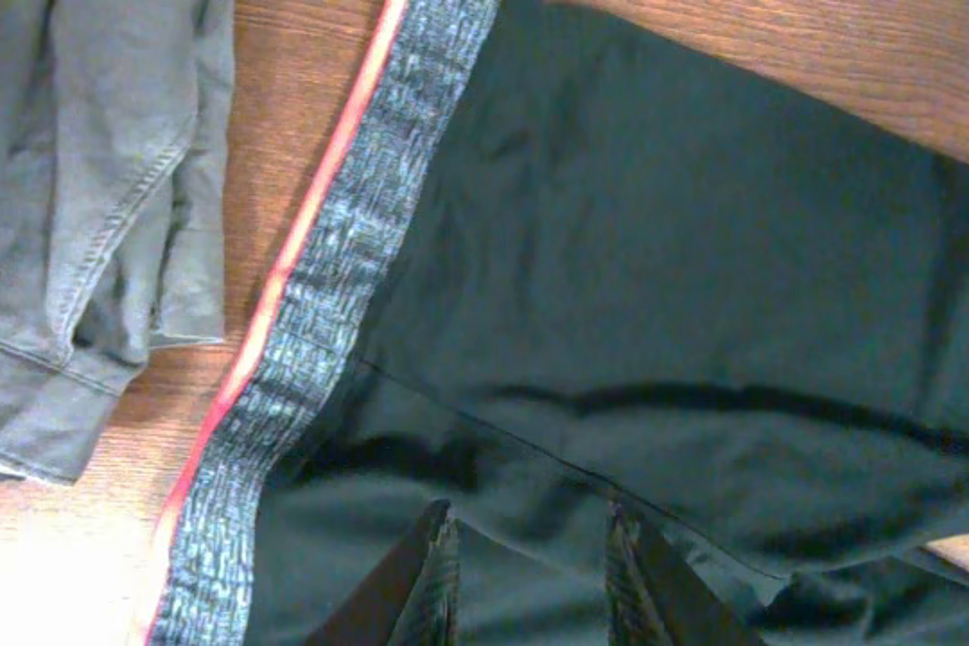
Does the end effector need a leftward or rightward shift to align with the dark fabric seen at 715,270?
right
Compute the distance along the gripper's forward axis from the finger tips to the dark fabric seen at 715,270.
20.0 centimetres
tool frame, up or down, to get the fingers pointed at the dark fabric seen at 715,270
down
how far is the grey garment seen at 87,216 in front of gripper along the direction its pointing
12.8 centimetres
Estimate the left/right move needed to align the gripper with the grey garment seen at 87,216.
left 15.8 centimetres
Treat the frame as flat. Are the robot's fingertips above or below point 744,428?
below
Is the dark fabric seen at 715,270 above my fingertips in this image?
yes
